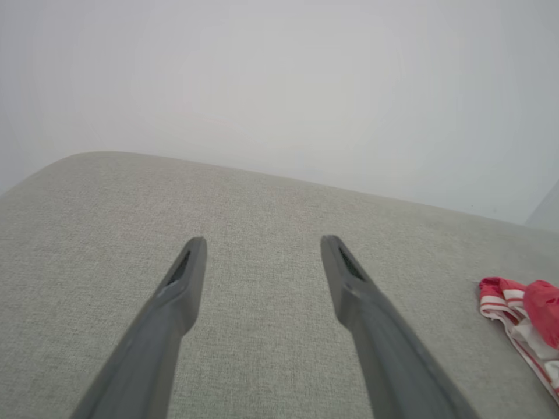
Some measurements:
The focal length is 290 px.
**For this image, determine the depth of the spot at 424,46. Answer in meters. Return JSON.**
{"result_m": 0.54}

**Distance from camera to the spot at 505,310: does it exceed 0.2 metres? Return JSON.**
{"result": true}

**The spot at 430,330 is less than 0.48 metres from camera, true? Return JSON.**
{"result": true}

**I'm wondering how far the spot at 430,330 is from the spot at 536,112. Answer in meters. Return JSON.**
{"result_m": 0.64}

**What is the depth value of the spot at 536,112 in meters? Return JSON.**
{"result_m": 0.61}

**How far into the scene is the spot at 224,401, counting from the camera in meters? Return JSON.**
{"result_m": 0.17}

**Can you tell how far the spot at 522,167 is from the camera in meters? Return JSON.**
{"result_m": 0.68}

